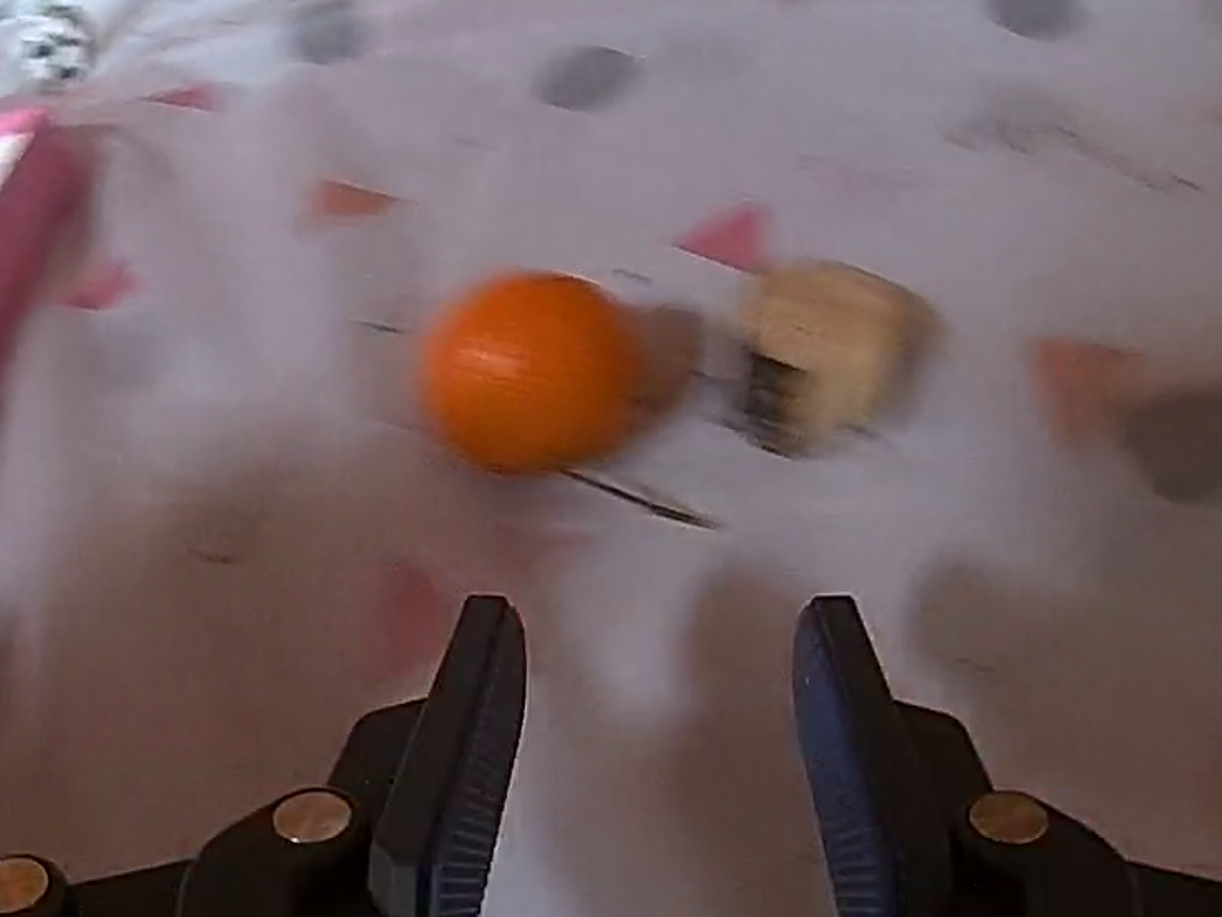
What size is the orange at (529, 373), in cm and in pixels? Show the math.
Physical size ≈ 4.2 cm
Endpoints: (421, 373), (643, 373)
Size in the image = 643 - 421 = 222 px
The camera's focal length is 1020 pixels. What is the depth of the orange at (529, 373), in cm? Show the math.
Distance from the camera = focal length × physical size / size in the image = 1020 × 4.2 / 222 = 19.3 cm
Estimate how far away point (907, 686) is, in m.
0.16
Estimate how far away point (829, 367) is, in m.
0.18
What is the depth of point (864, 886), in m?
0.08
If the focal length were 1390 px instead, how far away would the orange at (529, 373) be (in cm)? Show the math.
Distance from the camera = focal length × physical size / size in the image = 1390 × 4.2 / 222 = 26.3 cm
